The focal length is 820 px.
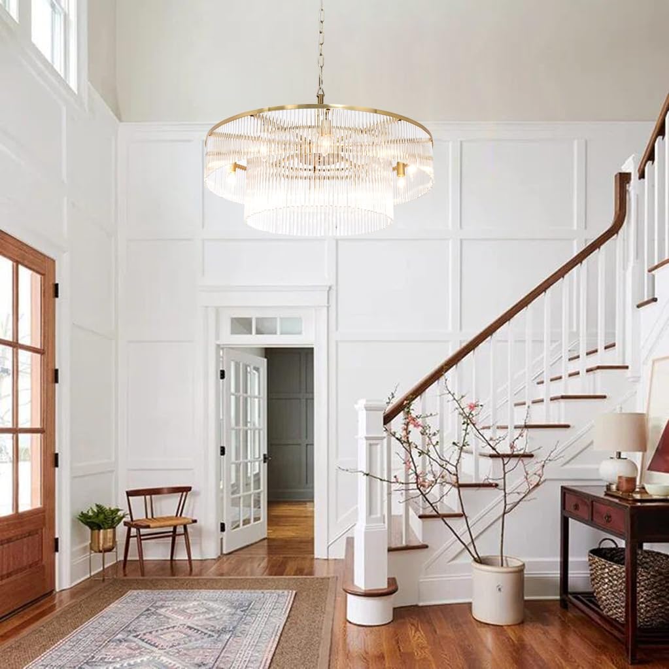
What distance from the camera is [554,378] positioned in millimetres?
6207

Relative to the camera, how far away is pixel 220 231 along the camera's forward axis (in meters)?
7.50

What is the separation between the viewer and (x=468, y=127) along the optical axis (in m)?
7.51

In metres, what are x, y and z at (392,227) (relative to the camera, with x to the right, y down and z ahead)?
(0.53, -0.98, 7.50)

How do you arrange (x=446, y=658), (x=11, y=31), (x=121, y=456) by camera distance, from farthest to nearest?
(x=121, y=456) → (x=11, y=31) → (x=446, y=658)

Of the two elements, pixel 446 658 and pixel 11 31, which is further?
pixel 11 31

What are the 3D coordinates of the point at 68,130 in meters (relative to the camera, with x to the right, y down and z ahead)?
(-2.04, -1.56, 6.30)

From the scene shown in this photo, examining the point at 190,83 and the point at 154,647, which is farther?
the point at 190,83

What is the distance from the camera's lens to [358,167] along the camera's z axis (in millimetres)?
4789

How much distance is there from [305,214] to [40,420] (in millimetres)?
2410

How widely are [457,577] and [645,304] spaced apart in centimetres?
219

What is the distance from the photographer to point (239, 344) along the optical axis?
7.46 metres

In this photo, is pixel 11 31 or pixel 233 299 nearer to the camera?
pixel 11 31

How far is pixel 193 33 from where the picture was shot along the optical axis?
749cm

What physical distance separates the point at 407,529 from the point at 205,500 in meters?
2.55

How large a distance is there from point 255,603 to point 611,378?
2855mm

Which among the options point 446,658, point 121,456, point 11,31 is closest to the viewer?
point 446,658

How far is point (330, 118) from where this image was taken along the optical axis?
14.9ft

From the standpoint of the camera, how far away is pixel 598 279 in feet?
22.7

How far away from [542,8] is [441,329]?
3002 millimetres

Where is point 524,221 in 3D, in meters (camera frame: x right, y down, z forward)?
(1.72, -1.03, 7.47)

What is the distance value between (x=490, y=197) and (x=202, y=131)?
2.71 meters

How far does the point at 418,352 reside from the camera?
7.41 metres
